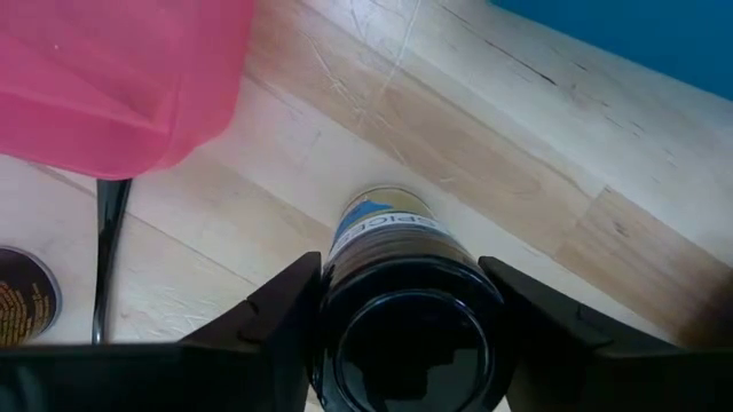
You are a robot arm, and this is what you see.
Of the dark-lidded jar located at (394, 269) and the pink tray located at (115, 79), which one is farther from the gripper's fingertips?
the pink tray
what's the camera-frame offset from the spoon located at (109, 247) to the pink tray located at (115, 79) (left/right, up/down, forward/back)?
right 0.012 meters, up 0.076 meters and back 0.014 meters
